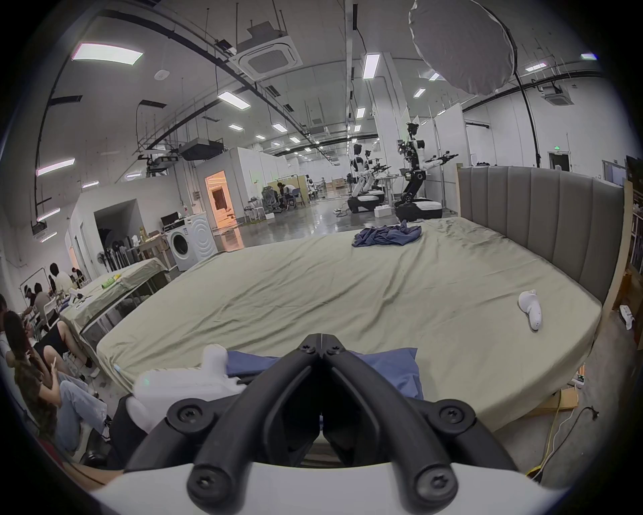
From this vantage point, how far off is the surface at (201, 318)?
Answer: About 1.8 feet.
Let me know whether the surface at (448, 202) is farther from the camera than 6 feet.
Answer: Yes.
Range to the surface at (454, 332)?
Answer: About 1.1 feet.
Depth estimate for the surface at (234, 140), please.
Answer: About 21.5 feet.
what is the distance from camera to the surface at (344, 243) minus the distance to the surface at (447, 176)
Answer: About -5.5 feet.
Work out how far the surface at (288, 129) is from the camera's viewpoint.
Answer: About 22.2 feet.
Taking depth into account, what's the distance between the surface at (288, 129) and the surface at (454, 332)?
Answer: About 28.3 feet.
